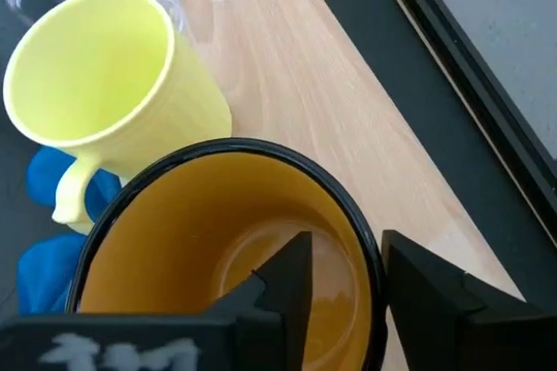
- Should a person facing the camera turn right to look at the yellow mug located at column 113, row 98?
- Yes.
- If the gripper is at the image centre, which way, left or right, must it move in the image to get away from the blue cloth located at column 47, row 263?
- Right.
